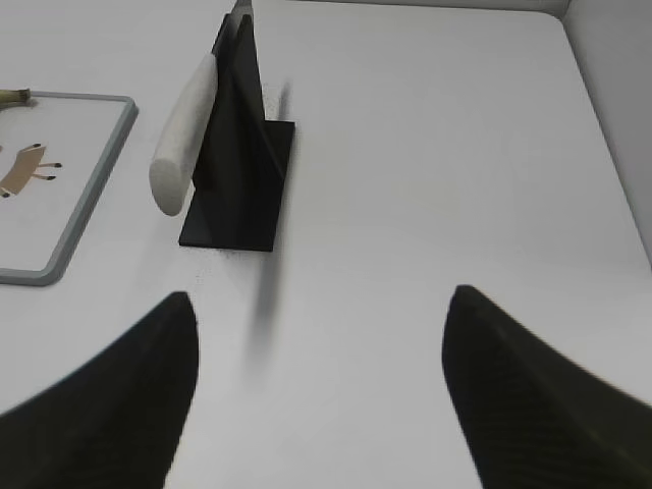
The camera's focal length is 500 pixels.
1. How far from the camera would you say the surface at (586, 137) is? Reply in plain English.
From the lens, the surface at (586, 137) is about 49.9 centimeters away.
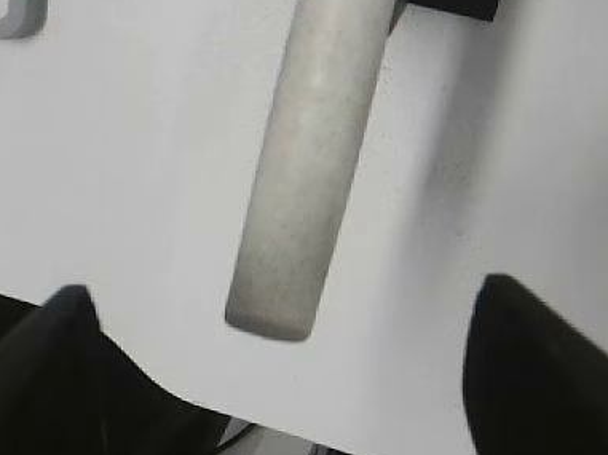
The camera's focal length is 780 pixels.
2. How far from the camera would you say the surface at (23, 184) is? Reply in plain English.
From the lens, the surface at (23, 184) is about 32.3 centimeters away.
